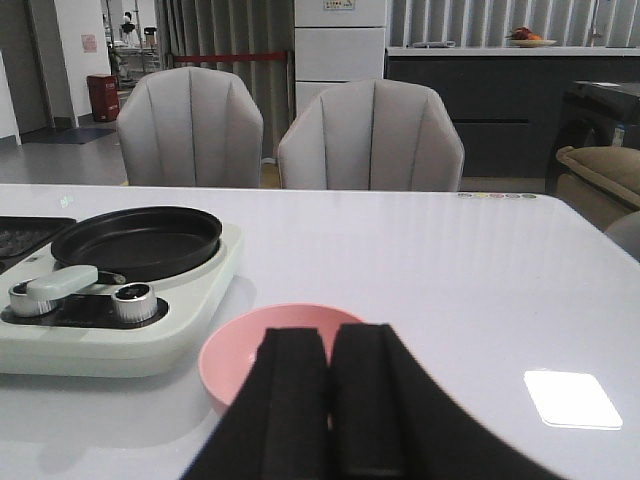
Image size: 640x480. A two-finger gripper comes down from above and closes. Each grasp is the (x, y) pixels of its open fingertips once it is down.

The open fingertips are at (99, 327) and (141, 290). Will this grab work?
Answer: Yes

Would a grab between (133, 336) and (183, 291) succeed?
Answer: No

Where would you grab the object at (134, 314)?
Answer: [[98, 316], [170, 302]]

